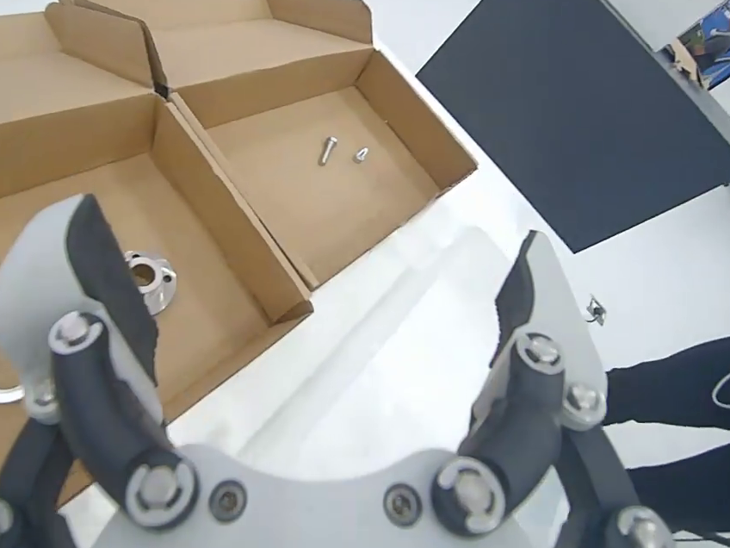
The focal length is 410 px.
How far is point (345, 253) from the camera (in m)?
0.439
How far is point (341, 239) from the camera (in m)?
0.445
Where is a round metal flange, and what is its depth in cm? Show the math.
Position in the image: (153, 274)
Edges: (142, 253), (168, 304)
Apparent size = √((168 - 142)² + (304 - 253)²) = 57 px
Actual size ≈ 4.6 cm
Depth = focal length × actual size / apparent size = 410 × 4.6 / 57 = 33.1 cm
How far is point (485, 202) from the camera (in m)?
0.618
